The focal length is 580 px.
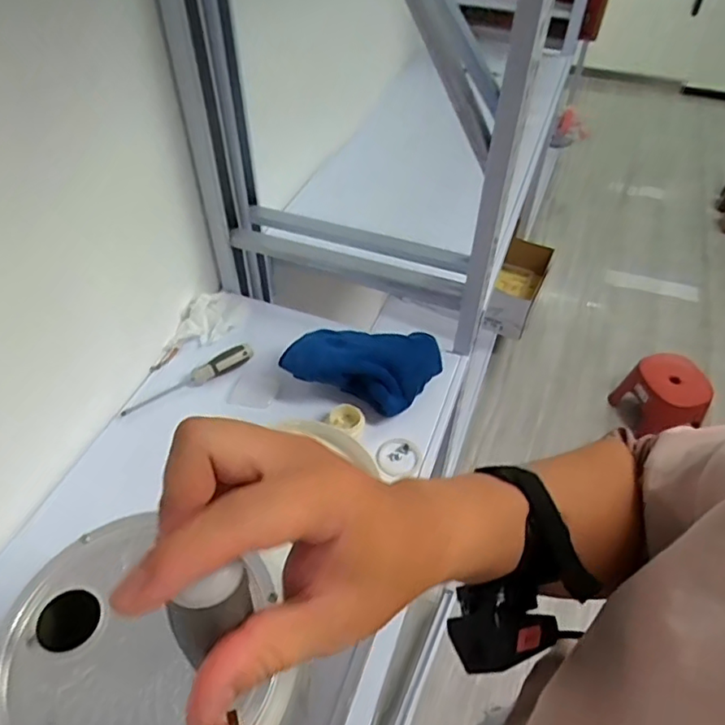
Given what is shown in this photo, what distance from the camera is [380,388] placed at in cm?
71.9

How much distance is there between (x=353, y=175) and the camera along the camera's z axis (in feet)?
2.86

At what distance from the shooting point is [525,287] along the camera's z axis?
2161 millimetres

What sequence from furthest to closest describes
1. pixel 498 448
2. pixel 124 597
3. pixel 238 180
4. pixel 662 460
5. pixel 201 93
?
1. pixel 498 448
2. pixel 238 180
3. pixel 201 93
4. pixel 662 460
5. pixel 124 597

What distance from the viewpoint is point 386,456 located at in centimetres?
71.6

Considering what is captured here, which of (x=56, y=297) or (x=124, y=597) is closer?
(x=124, y=597)

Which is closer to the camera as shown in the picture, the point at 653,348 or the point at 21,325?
the point at 21,325

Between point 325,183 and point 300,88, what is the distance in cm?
15.5

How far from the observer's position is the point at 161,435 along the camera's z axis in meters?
0.75

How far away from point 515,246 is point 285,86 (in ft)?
4.42

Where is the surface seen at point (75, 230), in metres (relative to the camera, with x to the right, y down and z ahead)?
(-0.358, -0.164, 0.716)

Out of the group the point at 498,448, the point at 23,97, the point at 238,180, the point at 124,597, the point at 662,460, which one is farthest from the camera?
the point at 498,448

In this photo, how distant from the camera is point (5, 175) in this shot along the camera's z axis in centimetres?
67.0

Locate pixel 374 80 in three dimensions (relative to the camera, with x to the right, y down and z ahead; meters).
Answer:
(0.014, -0.340, 0.693)

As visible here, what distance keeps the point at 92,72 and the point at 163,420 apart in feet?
1.36

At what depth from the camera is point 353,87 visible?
28.74 inches

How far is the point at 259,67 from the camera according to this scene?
0.80 meters

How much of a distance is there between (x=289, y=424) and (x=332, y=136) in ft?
1.38

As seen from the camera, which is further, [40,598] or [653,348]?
[653,348]

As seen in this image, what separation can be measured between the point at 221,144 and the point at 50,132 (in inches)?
7.90

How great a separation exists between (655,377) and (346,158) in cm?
139.9

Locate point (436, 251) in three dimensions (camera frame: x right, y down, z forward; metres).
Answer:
(0.105, -0.159, 0.825)

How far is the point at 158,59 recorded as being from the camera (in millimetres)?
667
